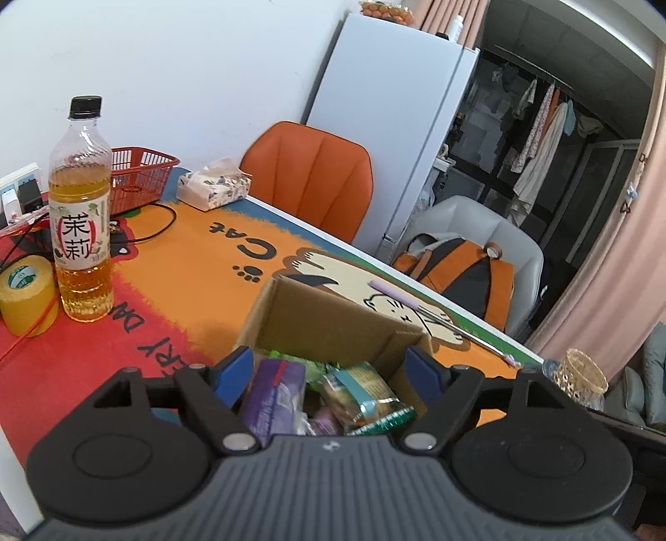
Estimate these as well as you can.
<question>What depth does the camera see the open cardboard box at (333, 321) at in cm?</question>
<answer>Depth: 27.8 cm.</answer>
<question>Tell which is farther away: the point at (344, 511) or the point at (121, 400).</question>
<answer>The farther one is the point at (121, 400).</answer>
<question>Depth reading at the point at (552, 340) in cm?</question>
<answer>The depth is 139.5 cm.</answer>
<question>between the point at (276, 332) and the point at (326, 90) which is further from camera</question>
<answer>Looks like the point at (326, 90).</answer>
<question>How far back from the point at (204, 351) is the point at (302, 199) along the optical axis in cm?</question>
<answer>80.6 cm, approximately.</answer>
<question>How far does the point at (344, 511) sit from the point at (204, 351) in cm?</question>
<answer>About 28.4 cm, straight-line.</answer>
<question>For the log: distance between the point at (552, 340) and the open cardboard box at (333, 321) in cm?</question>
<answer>~171.0 cm</answer>
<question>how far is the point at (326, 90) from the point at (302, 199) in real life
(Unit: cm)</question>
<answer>Somewhere around 44.9 cm.</answer>
